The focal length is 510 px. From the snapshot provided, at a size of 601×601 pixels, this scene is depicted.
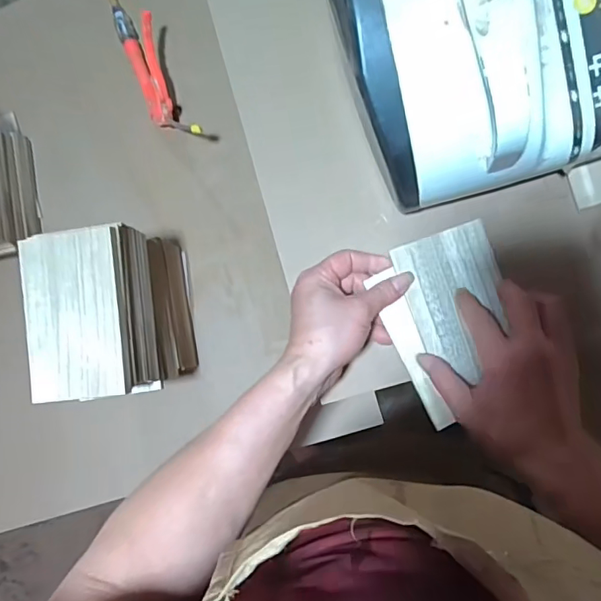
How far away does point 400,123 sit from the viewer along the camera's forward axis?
41.4 centimetres

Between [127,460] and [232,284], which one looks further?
[127,460]

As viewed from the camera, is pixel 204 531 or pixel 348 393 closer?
pixel 204 531

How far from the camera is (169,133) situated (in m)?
0.731

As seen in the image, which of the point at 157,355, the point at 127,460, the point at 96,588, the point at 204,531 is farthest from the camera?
the point at 127,460

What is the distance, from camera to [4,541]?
1.545 meters

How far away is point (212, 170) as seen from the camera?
2.359 ft

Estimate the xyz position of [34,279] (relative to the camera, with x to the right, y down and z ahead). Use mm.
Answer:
(-259, -19, 508)

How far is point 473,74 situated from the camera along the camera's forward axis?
15.58 inches

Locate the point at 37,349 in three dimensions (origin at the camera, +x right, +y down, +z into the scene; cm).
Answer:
(-25.4, 4.9, 50.0)

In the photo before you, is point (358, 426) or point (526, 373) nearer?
point (526, 373)

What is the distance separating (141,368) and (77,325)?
73mm

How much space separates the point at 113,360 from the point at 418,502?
1.000 feet

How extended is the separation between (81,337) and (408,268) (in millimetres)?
320

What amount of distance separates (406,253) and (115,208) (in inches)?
17.33

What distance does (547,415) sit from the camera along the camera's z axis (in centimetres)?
39.1

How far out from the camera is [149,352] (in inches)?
21.18

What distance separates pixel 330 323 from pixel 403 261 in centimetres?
10.7

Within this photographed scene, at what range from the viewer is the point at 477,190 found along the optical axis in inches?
18.13

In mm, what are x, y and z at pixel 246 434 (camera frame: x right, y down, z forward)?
(-43, 107, 401)

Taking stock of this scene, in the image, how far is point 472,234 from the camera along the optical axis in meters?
0.500

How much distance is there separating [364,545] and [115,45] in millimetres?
713

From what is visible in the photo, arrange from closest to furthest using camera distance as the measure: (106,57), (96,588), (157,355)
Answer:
1. (96,588)
2. (157,355)
3. (106,57)
